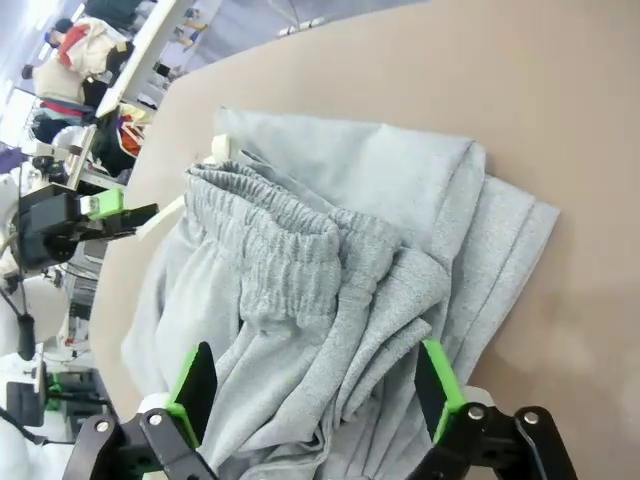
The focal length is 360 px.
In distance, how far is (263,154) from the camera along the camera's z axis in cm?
28.4

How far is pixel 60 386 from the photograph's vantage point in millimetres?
2736

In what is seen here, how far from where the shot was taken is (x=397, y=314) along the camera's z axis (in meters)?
0.171

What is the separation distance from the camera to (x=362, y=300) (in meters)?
0.183

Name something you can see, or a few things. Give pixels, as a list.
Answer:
- gathered elastic waistband (271,251)

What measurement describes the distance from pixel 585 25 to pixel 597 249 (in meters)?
0.150

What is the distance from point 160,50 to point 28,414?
2.576 metres

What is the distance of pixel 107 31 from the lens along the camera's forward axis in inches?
112.96

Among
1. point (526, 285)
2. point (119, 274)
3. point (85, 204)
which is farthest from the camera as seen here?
point (119, 274)

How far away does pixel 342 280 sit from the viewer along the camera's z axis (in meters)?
0.191

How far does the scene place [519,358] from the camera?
6.22 inches

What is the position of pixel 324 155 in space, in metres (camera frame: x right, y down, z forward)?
(0.002, -0.067, 0.251)

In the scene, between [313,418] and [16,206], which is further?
[16,206]

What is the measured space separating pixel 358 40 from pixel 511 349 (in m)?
0.286

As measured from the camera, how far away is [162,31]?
134.5 centimetres

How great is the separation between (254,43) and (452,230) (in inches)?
113.94

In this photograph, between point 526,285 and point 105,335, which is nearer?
point 526,285

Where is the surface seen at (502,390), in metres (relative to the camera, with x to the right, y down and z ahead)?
(0.092, 0.071, 0.159)
